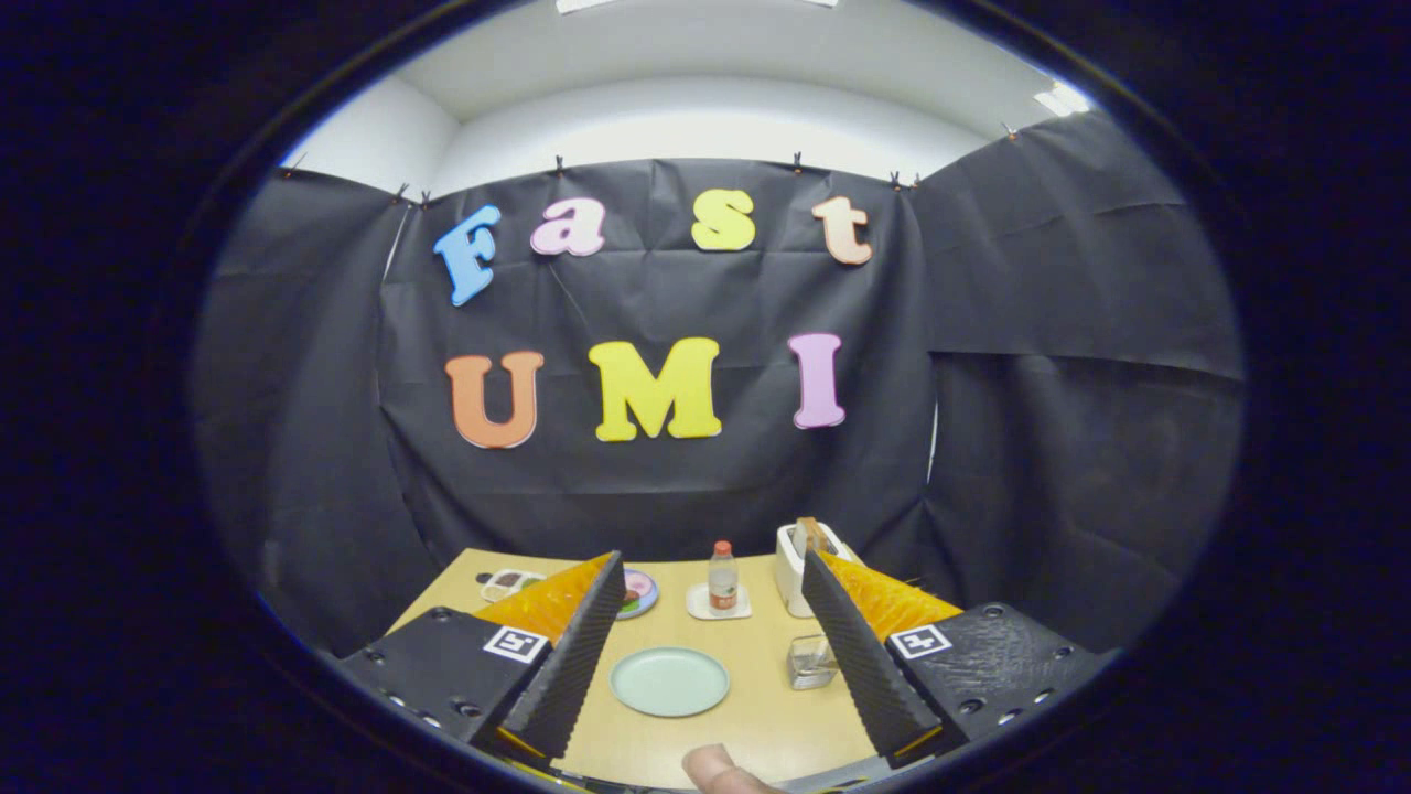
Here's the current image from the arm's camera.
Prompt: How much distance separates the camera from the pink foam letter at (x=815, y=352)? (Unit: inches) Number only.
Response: 39.3

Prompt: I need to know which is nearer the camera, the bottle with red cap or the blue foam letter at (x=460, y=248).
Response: bottle with red cap

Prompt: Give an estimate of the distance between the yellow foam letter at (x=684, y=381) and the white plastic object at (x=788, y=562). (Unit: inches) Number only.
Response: 23.3

